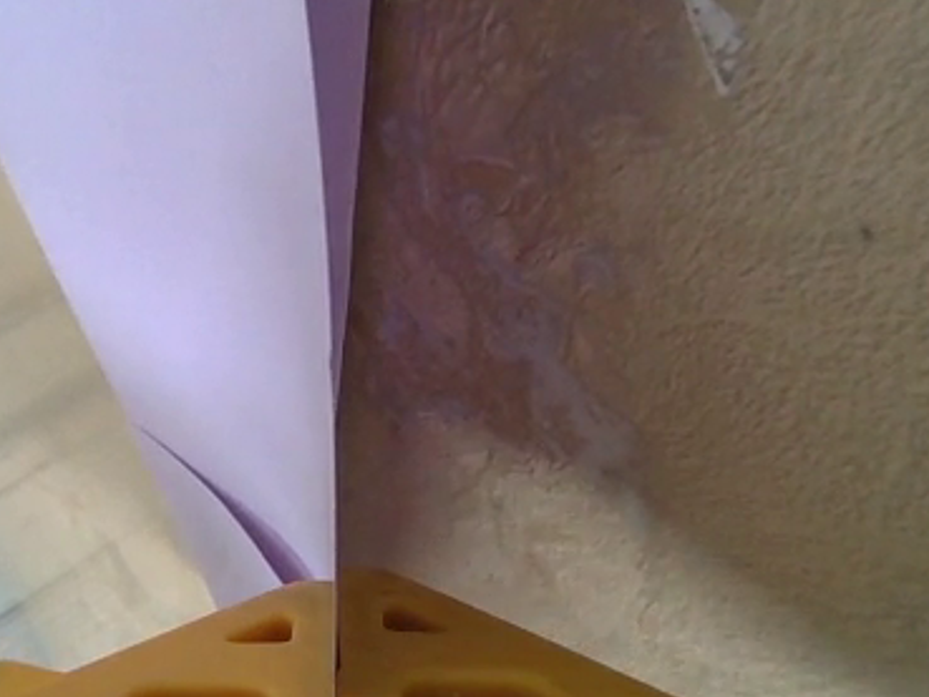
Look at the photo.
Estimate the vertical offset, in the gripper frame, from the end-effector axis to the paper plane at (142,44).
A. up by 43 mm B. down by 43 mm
A. up by 43 mm
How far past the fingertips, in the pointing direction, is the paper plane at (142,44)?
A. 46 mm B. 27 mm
A. 46 mm
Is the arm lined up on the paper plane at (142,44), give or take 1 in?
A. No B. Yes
A. No
